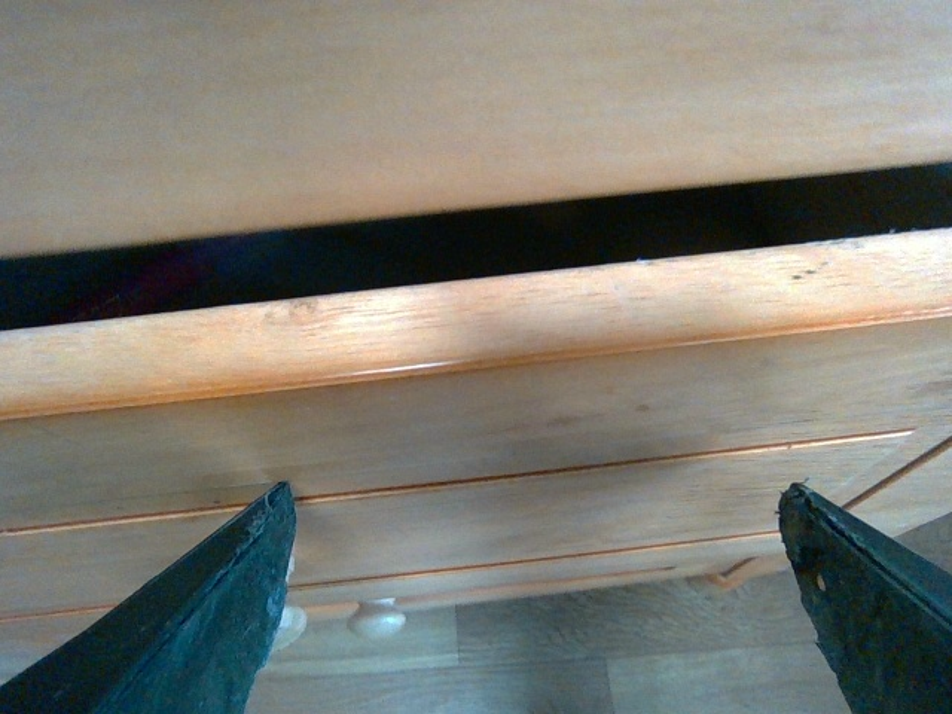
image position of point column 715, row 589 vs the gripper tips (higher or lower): lower
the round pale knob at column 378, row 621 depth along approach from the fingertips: 9.0 centimeters
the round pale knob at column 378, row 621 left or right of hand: left
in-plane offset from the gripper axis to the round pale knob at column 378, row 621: 5.1 centimeters left and 15.5 centimeters down
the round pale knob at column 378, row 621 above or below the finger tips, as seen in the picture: below
